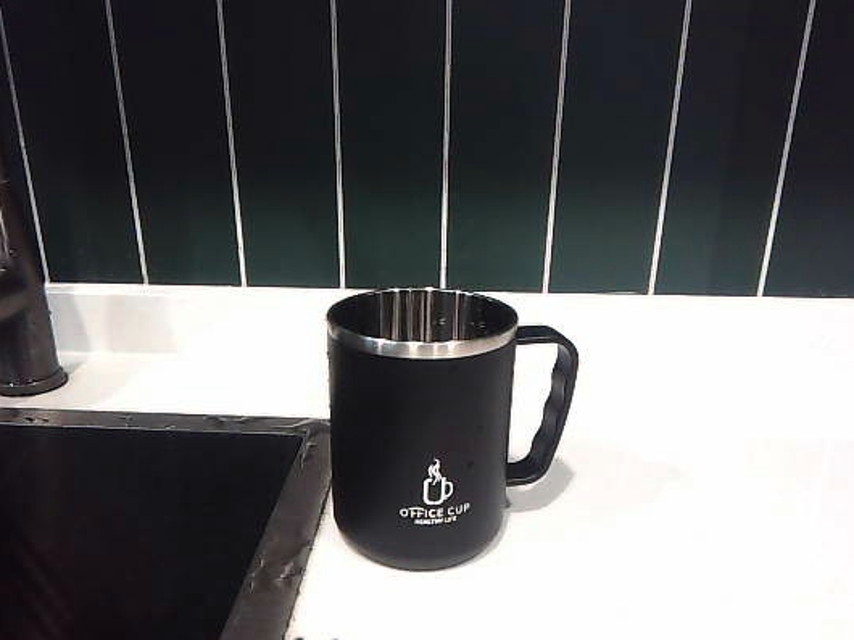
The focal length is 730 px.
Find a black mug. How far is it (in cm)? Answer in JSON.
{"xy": [421, 358], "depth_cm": 28.7}
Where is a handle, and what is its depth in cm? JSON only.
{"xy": [524, 471], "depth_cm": 35.7}
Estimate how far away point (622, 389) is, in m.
0.524
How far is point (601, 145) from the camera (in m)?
0.509
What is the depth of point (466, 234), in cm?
53.9
